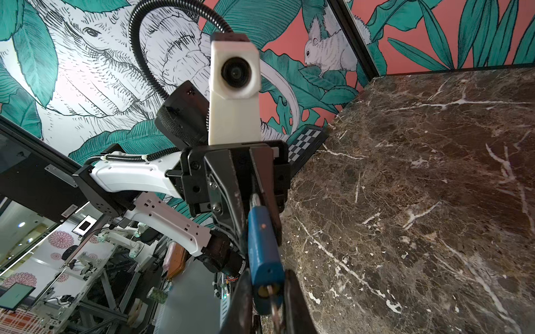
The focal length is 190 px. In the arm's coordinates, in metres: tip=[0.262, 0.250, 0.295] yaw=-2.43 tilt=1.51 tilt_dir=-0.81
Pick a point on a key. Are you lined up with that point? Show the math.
Key: pixel (272, 303)
Going straight down, the gripper lands: below the image
Gap right in the image ≈ 0.014 m
Gap up in the image ≈ -0.020 m (as if seen from straight overhead; perspective puts the point's pixel above the landing spot)
Image right, in the arm's axes = (cos(yaw), sin(yaw)) = (cos(-2.43), sin(-2.43)) = (-0.757, -0.653)
Image up, in the arm's axes = (-sin(yaw), cos(yaw)) = (0.653, -0.757)
Move = gap right × image right + gap up × image up = 0.014 × (-0.757, -0.653) + (-0.020) × (0.653, -0.757) = (-0.024, 0.006) m
Target = tip + move = (0.262, 0.250) + (-0.024, 0.006) = (0.238, 0.256) m
Distance to move = √((-0.024)² + 0.006²) = 0.025 m
Lined up (within 0.02 m)? 0.025 ≥ 0.02, so no
